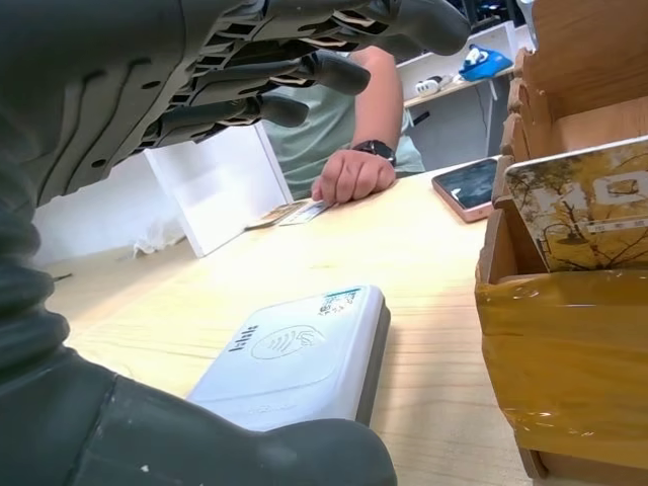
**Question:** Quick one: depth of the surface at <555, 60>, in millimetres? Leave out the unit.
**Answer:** 197

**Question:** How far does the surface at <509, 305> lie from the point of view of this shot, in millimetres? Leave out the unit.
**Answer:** 101

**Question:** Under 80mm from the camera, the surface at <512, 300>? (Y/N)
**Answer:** N

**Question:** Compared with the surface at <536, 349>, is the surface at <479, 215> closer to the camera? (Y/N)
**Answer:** N

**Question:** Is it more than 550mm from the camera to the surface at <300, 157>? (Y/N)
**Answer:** Y

